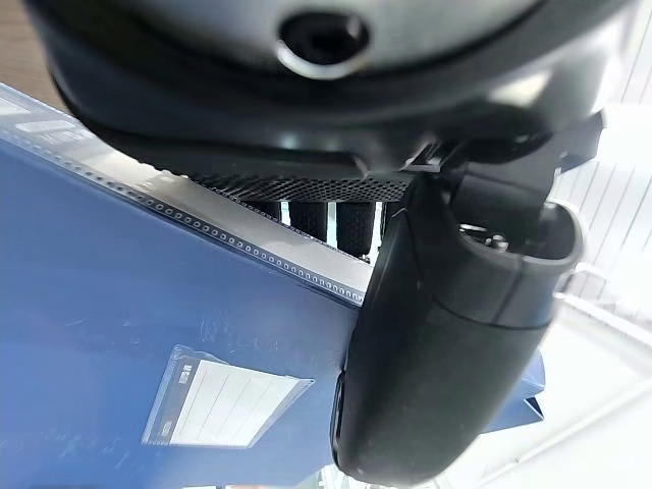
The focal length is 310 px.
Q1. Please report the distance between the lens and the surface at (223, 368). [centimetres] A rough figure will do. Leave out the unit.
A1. 12

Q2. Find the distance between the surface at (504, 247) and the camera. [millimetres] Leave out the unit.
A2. 64

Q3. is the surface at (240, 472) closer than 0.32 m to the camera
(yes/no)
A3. yes

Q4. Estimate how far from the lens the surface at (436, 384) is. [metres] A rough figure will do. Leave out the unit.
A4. 0.08

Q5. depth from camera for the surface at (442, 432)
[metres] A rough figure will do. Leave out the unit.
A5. 0.08

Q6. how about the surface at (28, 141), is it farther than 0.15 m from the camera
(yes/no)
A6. no

